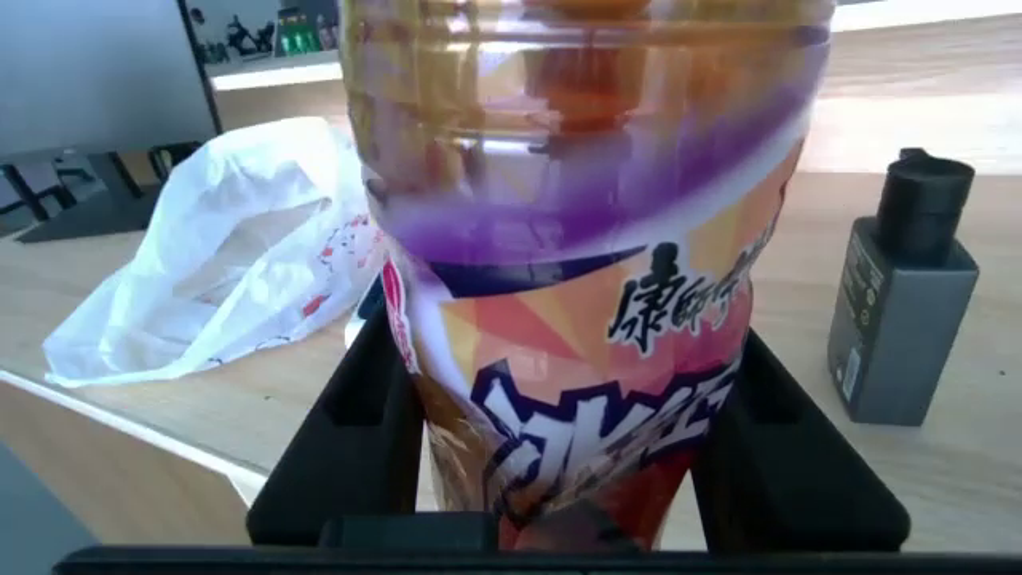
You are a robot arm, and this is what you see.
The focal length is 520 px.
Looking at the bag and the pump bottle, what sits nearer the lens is the pump bottle.
